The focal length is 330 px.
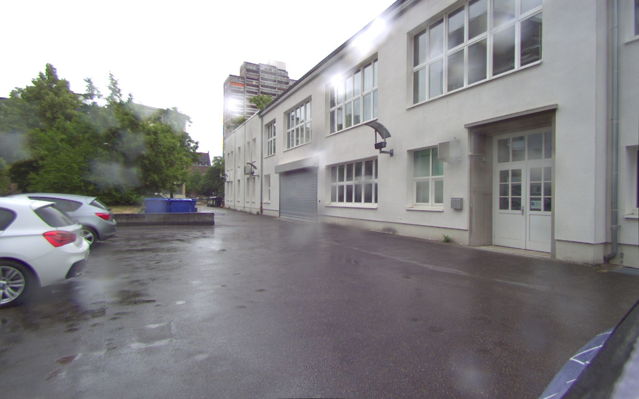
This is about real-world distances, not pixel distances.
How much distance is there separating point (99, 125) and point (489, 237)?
2216cm

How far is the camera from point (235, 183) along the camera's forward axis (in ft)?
122

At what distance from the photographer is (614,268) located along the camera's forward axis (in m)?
6.79

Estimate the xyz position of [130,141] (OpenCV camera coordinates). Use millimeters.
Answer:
(-11915, -3341, 21328)

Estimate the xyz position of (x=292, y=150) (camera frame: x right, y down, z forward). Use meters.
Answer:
(-1.54, -2.93, 22.45)

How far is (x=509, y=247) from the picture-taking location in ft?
30.9

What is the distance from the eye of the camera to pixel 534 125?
8856 mm

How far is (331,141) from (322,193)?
2873 millimetres

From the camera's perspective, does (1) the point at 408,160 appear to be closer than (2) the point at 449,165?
No

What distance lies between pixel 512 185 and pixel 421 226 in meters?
3.17

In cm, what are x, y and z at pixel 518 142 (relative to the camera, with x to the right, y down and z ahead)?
(676, -172, 1098)

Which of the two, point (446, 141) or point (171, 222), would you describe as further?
point (171, 222)

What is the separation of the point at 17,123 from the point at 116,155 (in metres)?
18.6

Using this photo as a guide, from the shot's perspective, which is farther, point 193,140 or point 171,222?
point 193,140

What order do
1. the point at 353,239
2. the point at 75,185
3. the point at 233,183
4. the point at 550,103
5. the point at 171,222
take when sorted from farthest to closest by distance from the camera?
the point at 233,183
the point at 75,185
the point at 171,222
the point at 353,239
the point at 550,103

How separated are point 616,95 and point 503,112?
227cm

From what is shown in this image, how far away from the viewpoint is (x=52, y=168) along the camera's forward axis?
64.7 feet

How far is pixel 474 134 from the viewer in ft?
32.1

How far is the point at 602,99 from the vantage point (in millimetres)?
7091

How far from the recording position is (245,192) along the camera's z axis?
33.4 meters

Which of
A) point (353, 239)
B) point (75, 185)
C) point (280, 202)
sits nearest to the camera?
point (353, 239)

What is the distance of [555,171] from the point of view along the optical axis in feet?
25.8

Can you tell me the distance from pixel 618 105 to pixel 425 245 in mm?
5337
